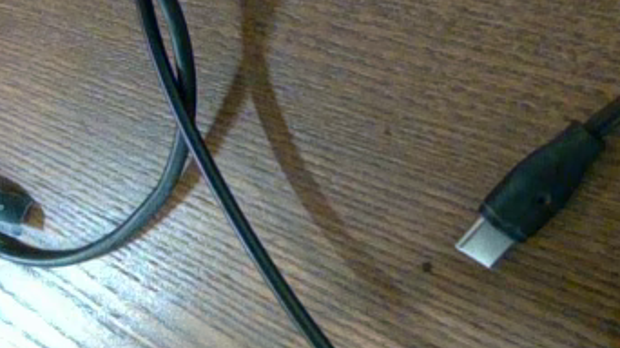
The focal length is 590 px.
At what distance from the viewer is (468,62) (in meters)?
0.104

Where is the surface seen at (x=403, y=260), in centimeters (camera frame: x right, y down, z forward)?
(1.8, 1.7, 11.3)

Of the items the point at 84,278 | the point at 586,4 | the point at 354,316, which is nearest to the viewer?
the point at 586,4

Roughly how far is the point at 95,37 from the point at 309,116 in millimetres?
66

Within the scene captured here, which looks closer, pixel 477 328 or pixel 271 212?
pixel 477 328

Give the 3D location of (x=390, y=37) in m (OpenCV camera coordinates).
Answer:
(0.015, -0.026, 0.111)

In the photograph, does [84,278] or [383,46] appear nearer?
[383,46]

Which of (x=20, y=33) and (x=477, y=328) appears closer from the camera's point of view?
(x=477, y=328)

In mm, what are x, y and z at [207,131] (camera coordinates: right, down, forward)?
(-23, -10, 135)

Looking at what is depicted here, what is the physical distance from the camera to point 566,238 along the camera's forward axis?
0.097m

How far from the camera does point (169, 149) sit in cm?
14.1

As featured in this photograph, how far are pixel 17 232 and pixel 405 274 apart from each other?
0.119 meters

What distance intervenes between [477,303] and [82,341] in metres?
0.112

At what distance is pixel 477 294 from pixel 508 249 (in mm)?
11

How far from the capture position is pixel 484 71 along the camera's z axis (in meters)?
0.102

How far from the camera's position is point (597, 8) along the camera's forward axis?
3.63 inches

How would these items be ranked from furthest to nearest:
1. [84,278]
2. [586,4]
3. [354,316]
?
[84,278] → [354,316] → [586,4]

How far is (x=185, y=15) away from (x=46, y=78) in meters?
0.052

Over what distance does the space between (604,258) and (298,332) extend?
6.3 centimetres

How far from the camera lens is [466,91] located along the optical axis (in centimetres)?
10.4

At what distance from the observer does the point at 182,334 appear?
0.473 feet

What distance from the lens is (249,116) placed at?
0.128m

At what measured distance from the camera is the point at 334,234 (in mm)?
120
